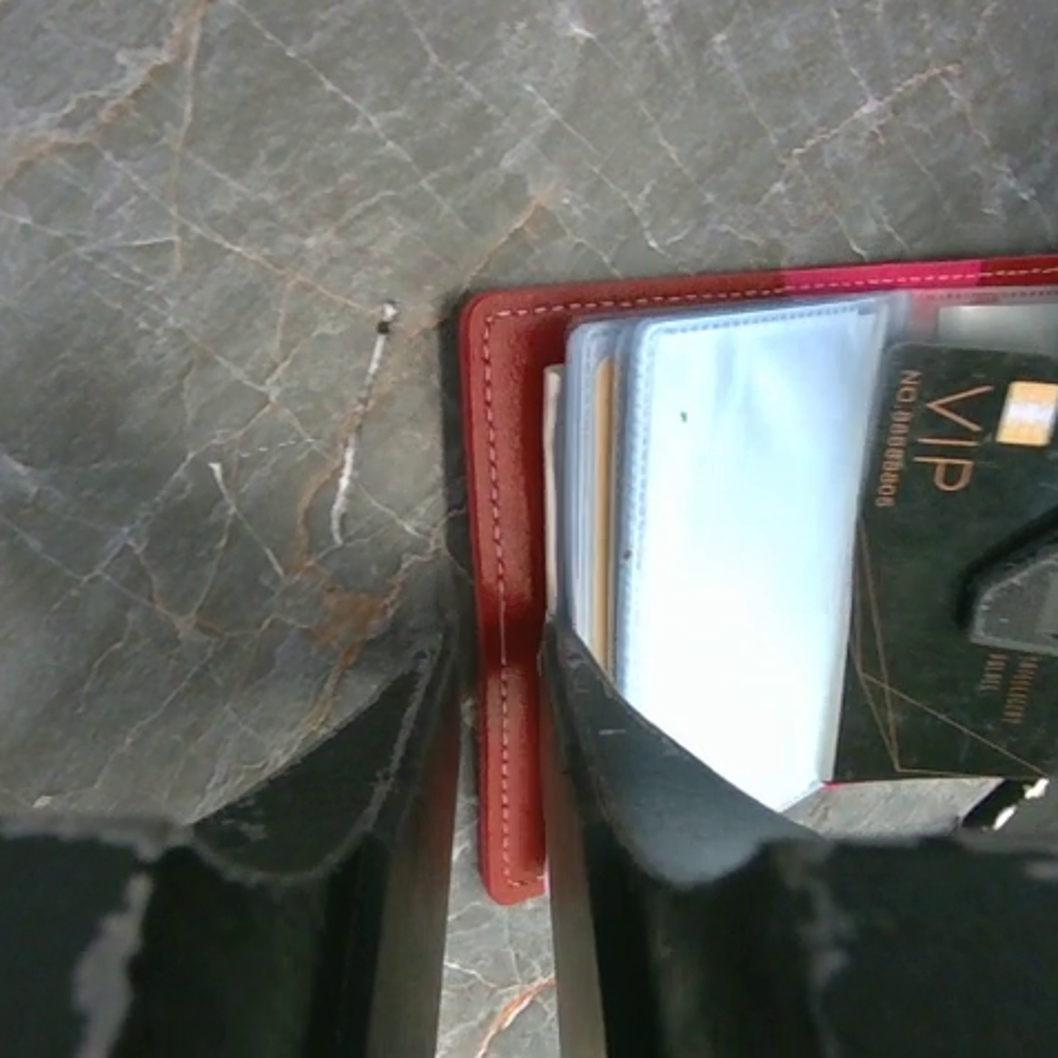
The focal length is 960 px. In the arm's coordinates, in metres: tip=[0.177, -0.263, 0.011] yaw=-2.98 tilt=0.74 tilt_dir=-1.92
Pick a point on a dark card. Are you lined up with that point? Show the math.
Dark card: at (1012, 431)
Going straight down, the gripper lands at: (489, 643)
Offset right in the image ~ 0.092 m
Offset up in the image ~ 0.030 m
Image right, in the arm's axes = (cos(yaw), sin(yaw)) = (cos(-2.98), sin(-2.98)) = (-0.987, -0.161)
Image up, in the arm's axes = (-sin(yaw), cos(yaw)) = (0.161, -0.987)
Move = offset right * image right + offset up * image up = 0.092 * (-0.987, -0.161) + 0.030 * (0.161, -0.987) = (-0.086, -0.044) m
Goal = tip + move = (0.177, -0.263) + (-0.086, -0.044) = (0.091, -0.307) m
Distance to move = sqrt((-0.086)**2 + (-0.044)**2) = 0.097 m
Lined up (within 0.02 m)? 0.097 >= 0.02, so no
